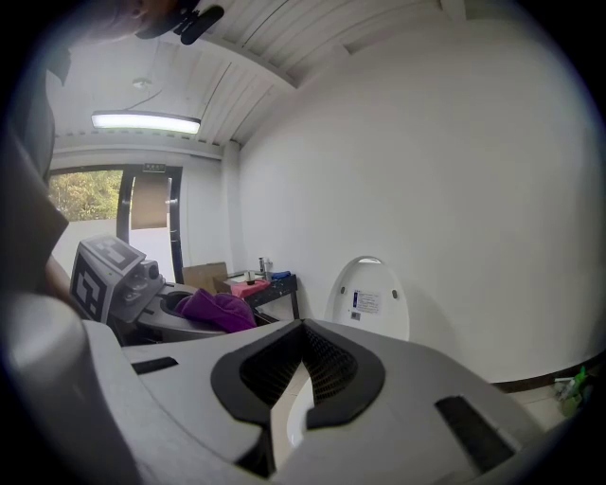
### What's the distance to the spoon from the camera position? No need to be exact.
not in frame

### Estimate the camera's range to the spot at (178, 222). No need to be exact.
roughly 1.7 m

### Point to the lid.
(366, 297)

